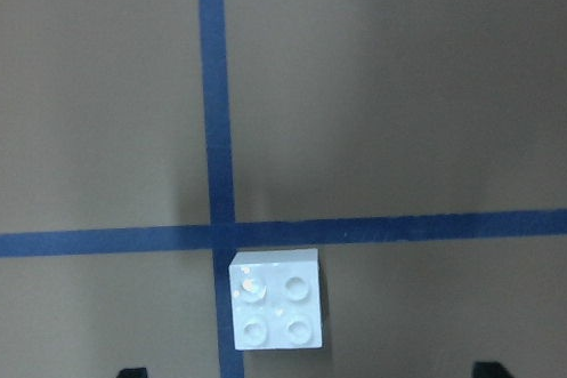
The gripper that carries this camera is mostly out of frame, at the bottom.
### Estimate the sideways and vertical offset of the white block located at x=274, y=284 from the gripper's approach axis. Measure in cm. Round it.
left 1 cm; up 2 cm

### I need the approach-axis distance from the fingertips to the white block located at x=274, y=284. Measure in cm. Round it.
3 cm

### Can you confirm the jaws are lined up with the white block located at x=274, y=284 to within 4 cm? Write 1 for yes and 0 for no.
1

